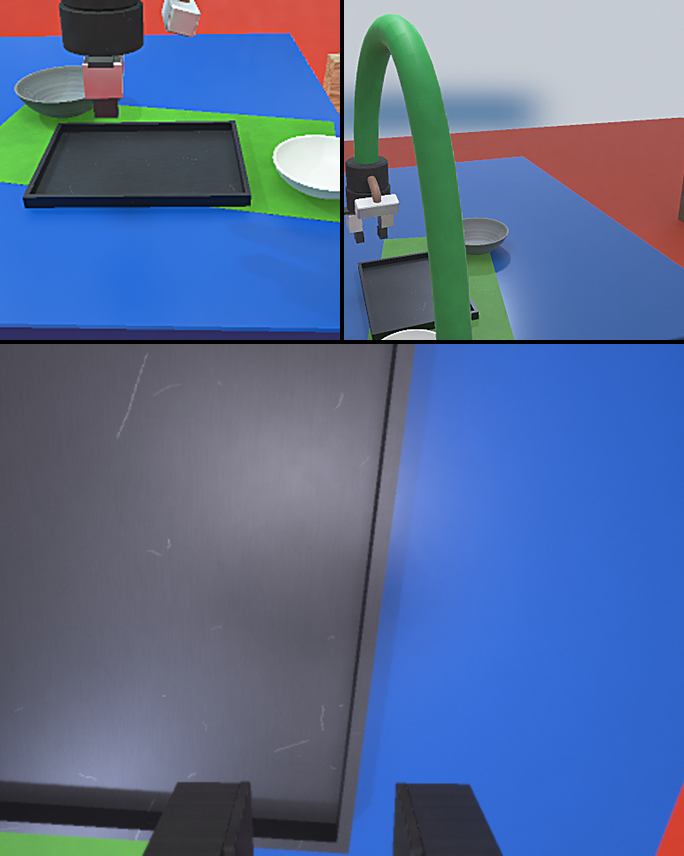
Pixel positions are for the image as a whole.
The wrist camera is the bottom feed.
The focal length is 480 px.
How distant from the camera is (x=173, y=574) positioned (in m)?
0.191

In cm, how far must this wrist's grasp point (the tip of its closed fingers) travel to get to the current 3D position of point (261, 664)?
11.5

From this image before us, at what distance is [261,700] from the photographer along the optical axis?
210mm

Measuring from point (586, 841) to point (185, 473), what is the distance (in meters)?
0.258

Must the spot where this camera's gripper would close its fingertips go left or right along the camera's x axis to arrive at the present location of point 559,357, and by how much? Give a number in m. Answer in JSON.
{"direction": "right", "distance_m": 0.084}

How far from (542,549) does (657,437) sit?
5.9 centimetres

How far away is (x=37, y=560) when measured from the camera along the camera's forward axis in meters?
0.187

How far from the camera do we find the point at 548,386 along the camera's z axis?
0.596ft

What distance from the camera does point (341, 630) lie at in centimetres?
20.2

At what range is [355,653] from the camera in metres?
0.205

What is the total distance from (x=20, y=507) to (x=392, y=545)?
0.483ft

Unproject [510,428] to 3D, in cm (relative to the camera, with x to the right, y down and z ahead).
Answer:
(6.4, -6.6, 18.5)

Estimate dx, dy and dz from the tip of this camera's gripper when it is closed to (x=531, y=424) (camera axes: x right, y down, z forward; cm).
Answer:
(7.6, -11.4, 9.0)

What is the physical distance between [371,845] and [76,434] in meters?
0.228

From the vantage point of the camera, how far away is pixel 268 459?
180 millimetres

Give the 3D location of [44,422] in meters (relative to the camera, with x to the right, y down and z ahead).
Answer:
(-0.110, -0.066, 0.172)

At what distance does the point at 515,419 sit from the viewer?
0.184m

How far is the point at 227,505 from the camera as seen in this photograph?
184 millimetres

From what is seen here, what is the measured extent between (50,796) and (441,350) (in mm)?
256

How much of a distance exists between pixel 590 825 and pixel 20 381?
31.6 cm

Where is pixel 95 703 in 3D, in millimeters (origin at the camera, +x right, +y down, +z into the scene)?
(-109, 46, 206)
